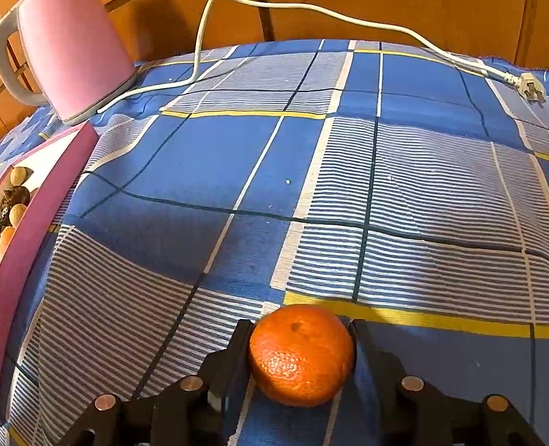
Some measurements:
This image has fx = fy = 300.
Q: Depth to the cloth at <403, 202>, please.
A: I'd say 15.9 centimeters.
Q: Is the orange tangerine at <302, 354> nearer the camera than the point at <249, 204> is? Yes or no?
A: Yes.
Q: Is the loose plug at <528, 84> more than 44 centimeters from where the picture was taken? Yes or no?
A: No.
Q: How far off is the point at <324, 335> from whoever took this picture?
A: 9.3 centimeters or so.
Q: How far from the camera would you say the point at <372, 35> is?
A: Approximately 34.3 centimeters.
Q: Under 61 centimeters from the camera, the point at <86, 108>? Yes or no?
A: Yes.
